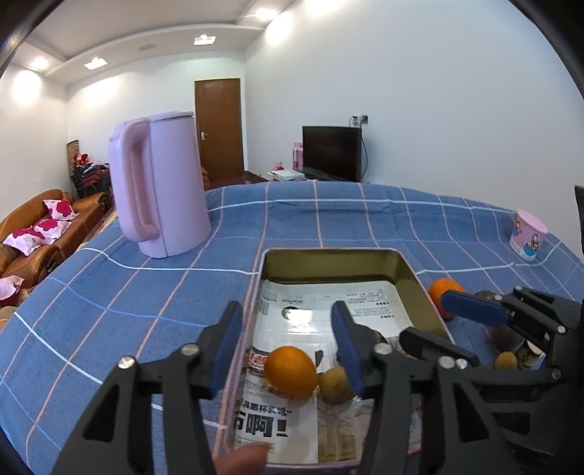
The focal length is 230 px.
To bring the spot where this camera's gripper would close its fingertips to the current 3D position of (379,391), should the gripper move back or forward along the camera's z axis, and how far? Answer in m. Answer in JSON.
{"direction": "back", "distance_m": 0.072}

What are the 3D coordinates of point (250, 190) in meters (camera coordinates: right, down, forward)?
(-0.068, -0.112, 0.410)

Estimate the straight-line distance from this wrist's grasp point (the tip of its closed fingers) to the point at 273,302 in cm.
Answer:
9.3

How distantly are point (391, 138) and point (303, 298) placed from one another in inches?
59.31

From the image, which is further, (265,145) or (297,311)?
(265,145)

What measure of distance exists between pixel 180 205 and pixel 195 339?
0.20 meters

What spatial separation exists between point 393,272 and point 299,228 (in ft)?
0.58

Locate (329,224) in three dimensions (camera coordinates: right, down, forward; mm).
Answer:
(73, -42, 369)

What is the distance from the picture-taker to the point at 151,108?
278.5 cm

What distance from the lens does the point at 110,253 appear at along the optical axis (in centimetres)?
28.1

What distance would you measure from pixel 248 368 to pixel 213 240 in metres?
0.24

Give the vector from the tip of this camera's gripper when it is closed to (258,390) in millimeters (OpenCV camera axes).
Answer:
(-19, 65, 5)

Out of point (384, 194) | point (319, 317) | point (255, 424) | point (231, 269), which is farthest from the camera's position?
point (384, 194)

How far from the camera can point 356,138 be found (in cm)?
139.0

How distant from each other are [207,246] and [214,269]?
0.234 feet

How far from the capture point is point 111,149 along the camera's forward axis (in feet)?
0.58

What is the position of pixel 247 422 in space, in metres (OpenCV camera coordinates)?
(-0.025, 0.111, 0.112)

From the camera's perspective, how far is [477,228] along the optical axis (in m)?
0.35

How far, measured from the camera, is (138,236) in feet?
0.78

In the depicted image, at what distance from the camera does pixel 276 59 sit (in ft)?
7.12

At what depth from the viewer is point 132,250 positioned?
31.1cm

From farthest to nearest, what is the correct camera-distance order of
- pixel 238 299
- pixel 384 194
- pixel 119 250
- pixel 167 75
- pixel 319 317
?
1. pixel 167 75
2. pixel 384 194
3. pixel 119 250
4. pixel 238 299
5. pixel 319 317

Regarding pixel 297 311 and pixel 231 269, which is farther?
pixel 231 269

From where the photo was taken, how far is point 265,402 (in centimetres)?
12.9

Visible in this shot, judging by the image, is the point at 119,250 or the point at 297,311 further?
the point at 119,250

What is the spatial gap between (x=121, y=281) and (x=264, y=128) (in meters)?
3.41

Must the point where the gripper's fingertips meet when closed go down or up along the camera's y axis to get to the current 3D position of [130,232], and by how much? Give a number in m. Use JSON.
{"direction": "up", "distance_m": 0.056}
